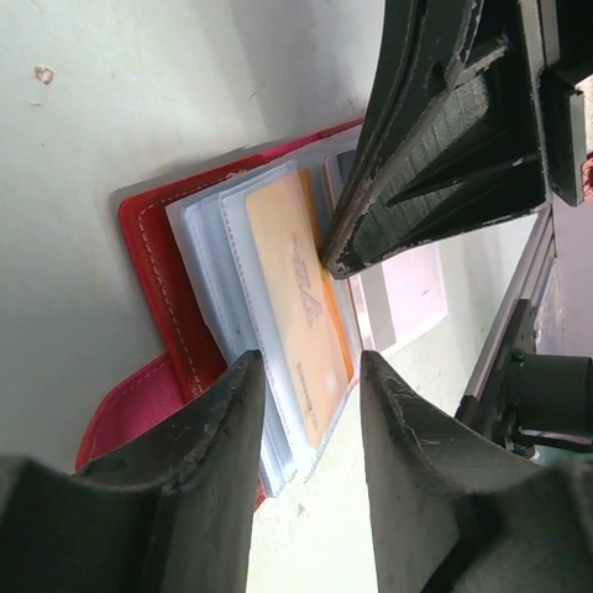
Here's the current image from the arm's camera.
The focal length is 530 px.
Q: whats the distance gripper tips -> the yellow card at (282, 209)
Answer in inches.
A: 2.1 inches
